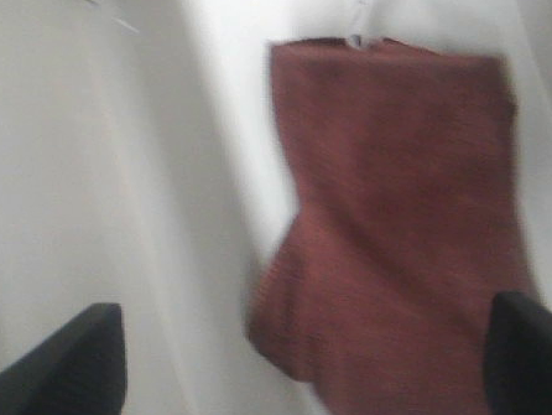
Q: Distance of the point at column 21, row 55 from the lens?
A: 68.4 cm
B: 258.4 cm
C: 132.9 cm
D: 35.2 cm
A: D: 35.2 cm
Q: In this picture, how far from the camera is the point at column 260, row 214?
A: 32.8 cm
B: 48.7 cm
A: A: 32.8 cm
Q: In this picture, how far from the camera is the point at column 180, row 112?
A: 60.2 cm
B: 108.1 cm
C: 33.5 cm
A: C: 33.5 cm
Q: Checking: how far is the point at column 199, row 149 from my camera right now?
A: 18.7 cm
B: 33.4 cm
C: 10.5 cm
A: B: 33.4 cm
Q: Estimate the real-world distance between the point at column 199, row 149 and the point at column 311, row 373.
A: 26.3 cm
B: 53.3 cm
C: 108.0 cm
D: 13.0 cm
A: D: 13.0 cm
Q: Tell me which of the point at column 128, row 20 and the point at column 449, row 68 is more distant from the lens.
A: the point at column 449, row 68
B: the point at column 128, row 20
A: B: the point at column 128, row 20
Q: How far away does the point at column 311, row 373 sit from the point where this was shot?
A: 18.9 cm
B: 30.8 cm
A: B: 30.8 cm
